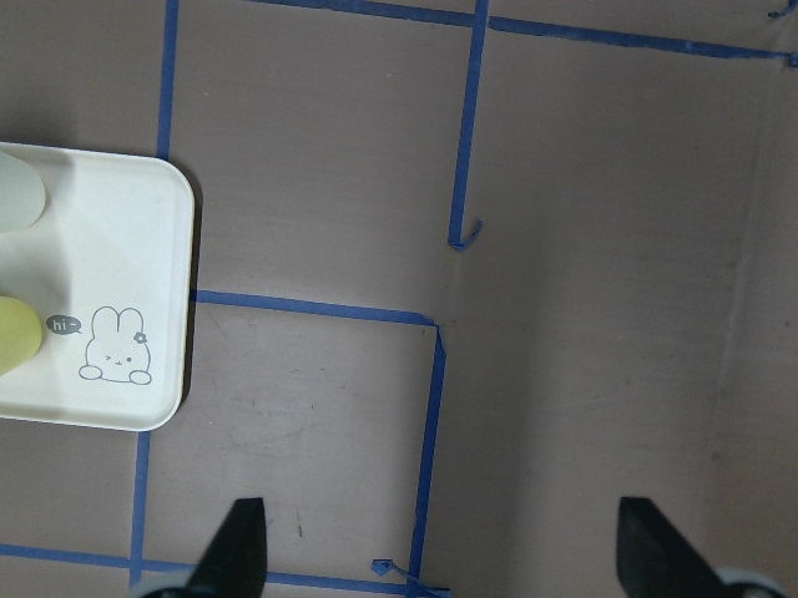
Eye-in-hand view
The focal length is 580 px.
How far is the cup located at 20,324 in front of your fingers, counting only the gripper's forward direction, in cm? 28.3cm
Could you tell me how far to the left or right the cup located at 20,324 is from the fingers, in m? Left 0.308m
